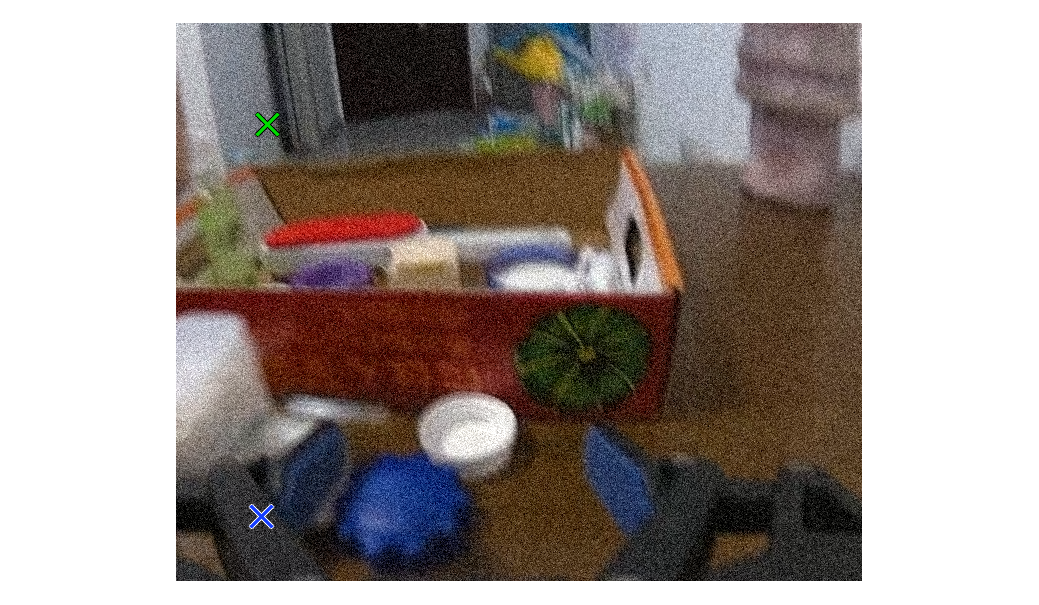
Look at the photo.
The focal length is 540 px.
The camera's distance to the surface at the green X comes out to 309.7 centimeters.
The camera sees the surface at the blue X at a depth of 6.9 centimeters.
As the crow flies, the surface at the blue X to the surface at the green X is 360.3 centimeters.
